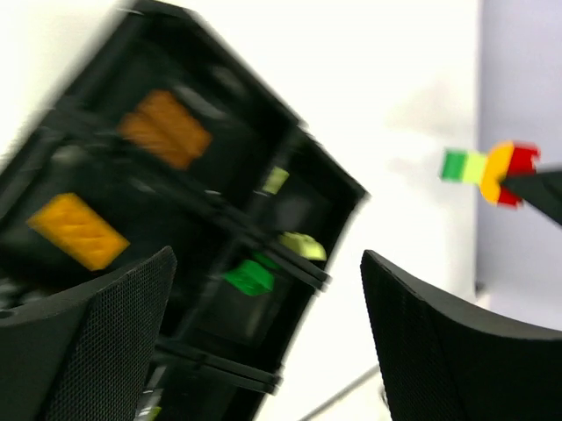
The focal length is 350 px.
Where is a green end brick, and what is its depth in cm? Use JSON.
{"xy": [455, 158], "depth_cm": 36.4}
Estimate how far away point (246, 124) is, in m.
0.383
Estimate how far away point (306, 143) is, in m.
0.354
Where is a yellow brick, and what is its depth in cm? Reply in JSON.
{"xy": [65, 221], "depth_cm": 27.6}
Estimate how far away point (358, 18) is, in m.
0.483
